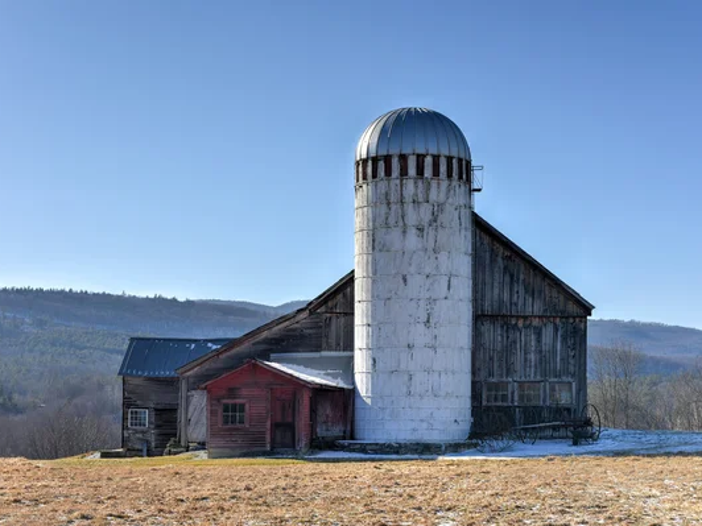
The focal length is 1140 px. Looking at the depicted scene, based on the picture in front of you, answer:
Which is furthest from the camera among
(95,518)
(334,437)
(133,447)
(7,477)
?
(133,447)

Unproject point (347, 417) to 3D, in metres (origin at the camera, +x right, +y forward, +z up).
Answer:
(-0.12, 41.10, -5.56)

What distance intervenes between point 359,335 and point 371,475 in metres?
11.7

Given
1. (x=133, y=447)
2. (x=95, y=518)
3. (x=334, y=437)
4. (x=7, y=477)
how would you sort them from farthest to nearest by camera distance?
(x=133, y=447) > (x=334, y=437) > (x=7, y=477) > (x=95, y=518)

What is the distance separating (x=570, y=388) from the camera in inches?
1694

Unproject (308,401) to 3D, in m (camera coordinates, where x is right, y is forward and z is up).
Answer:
(-1.48, 39.43, -4.78)

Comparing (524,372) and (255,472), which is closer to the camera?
(255,472)

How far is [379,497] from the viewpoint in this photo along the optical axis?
2548 cm

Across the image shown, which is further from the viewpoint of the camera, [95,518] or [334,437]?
[334,437]

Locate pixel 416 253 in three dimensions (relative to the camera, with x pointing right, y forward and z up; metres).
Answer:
(2.33, 40.60, 0.33)

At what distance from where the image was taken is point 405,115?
41.7 metres

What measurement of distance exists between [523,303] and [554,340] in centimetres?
186

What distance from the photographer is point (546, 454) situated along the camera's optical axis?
37.0 metres

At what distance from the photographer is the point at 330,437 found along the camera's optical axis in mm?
40200

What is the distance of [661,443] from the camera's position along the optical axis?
39553mm

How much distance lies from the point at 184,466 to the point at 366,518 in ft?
47.5

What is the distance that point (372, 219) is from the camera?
41.2m

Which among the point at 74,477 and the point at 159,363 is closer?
the point at 74,477

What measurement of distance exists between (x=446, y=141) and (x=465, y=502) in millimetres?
19442

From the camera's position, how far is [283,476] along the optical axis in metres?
30.3

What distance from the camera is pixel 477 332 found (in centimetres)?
4297

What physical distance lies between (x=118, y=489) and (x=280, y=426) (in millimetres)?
12009

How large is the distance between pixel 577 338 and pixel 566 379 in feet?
5.24
